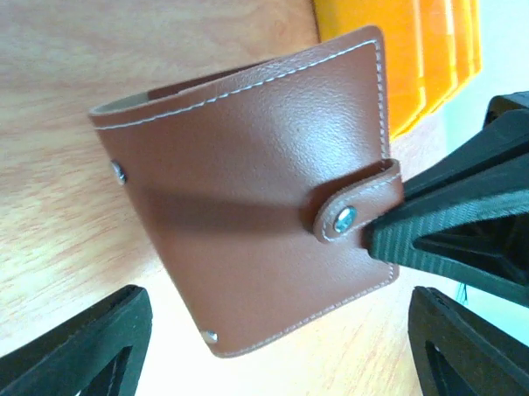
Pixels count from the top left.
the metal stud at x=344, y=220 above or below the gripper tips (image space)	above
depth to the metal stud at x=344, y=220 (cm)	11
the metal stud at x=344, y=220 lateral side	right
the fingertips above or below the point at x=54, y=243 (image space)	below
